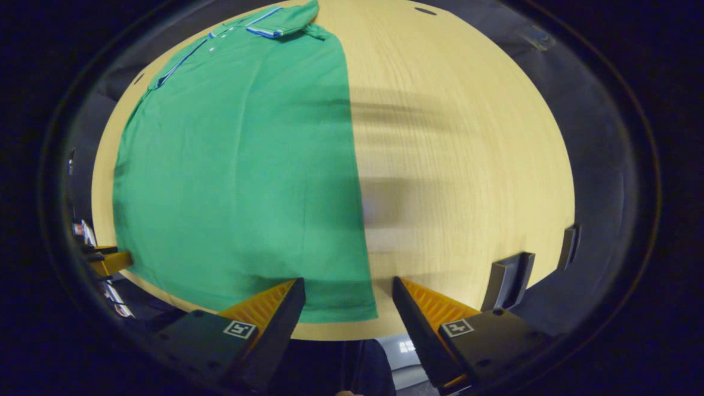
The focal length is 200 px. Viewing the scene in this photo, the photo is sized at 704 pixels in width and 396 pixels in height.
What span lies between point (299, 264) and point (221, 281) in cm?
7.8

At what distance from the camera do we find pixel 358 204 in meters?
0.128

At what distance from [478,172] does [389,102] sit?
0.325 feet

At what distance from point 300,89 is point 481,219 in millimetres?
195

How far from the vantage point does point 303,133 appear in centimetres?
12.8

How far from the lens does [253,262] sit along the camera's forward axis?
0.122 meters

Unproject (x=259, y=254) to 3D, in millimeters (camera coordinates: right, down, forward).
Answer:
(-67, 47, 123)

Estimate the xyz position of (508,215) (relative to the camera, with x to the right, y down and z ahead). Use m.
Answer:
(0.146, 0.018, 0.133)

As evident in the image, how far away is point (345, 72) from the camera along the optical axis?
0.137m

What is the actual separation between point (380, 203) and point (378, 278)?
0.062 m

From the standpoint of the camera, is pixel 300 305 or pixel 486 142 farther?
pixel 486 142

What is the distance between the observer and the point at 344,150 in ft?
0.424

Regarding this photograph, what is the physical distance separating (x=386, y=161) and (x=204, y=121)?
17.2 cm

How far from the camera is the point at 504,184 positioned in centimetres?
13.5

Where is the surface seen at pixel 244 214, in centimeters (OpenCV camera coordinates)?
(-7.8, 1.3, 12.3)

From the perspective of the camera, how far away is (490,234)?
0.433ft

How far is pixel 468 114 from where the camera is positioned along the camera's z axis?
5.44 inches

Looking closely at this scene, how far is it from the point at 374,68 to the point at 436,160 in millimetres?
113

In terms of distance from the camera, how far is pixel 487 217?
5.21 inches

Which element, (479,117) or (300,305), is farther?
(479,117)
